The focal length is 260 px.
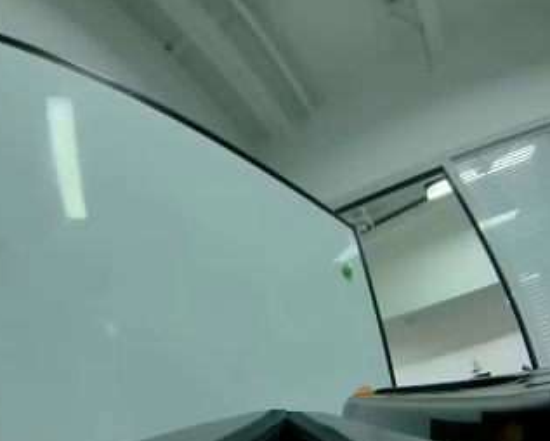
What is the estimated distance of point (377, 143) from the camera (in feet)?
5.62

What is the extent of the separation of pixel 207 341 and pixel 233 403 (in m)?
0.07

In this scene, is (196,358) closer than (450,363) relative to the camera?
Yes

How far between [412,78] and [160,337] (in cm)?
235.0

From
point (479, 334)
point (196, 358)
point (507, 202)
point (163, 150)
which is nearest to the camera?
point (196, 358)

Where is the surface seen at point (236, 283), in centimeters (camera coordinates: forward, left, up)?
(30.5, 4.6, -7.5)

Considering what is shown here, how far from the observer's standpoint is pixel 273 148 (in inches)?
89.77

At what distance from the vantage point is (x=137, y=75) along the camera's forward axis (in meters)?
1.36

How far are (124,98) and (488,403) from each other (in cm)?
47.8

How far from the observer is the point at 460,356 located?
6.990 feet

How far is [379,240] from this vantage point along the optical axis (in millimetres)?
3166

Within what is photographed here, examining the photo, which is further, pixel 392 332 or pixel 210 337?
pixel 392 332

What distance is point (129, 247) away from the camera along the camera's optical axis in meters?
0.24

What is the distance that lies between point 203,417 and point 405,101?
2.15m

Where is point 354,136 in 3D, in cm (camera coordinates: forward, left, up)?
(185.3, -55.8, 61.4)

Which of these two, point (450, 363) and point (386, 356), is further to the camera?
point (450, 363)

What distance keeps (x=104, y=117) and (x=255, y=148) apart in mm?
2165

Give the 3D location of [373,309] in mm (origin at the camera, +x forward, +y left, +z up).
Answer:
(515, -214, -186)

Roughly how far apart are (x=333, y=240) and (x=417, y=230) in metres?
2.86

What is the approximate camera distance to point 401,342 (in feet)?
8.38

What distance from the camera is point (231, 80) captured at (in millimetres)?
1922

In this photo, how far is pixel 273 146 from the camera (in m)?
2.29

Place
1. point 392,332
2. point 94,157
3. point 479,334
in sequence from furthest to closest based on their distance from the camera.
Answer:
point 392,332
point 479,334
point 94,157
